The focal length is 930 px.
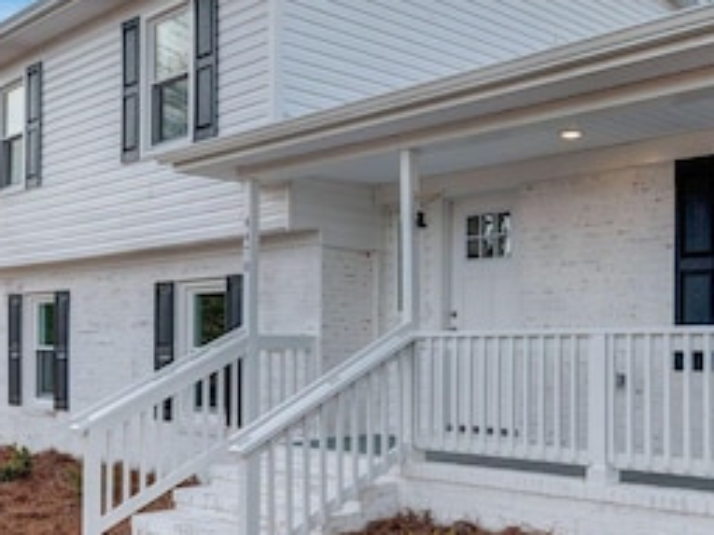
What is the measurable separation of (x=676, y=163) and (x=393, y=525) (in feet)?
11.0

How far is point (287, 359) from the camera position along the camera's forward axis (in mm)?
8911

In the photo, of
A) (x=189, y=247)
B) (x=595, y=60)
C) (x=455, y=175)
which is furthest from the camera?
(x=189, y=247)

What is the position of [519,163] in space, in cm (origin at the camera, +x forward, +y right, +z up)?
(764, 135, 85)

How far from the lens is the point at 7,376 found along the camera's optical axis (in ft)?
45.8

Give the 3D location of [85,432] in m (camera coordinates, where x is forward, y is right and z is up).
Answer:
(7.31, -1.91, -1.23)

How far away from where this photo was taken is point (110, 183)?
37.5ft

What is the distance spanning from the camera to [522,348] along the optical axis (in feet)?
19.9

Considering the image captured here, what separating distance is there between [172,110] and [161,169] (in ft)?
2.22

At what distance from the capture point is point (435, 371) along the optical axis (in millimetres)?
6636

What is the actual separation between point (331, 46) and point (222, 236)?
2.14 meters

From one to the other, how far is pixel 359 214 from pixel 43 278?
19.4ft

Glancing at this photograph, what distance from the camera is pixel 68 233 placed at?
39.7 feet

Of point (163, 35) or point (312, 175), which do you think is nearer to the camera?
point (312, 175)

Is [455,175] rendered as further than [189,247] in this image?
No

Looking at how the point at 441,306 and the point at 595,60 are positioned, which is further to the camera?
the point at 441,306

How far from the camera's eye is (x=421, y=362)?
22.3ft

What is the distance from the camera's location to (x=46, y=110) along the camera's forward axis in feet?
42.1

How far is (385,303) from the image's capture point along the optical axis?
29.6 ft

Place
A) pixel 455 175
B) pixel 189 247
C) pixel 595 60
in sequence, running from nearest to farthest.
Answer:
pixel 595 60, pixel 455 175, pixel 189 247

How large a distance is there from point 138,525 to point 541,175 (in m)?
4.18

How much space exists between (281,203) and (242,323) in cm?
148

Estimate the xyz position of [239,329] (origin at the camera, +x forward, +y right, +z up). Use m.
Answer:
(9.39, -1.07, -0.62)
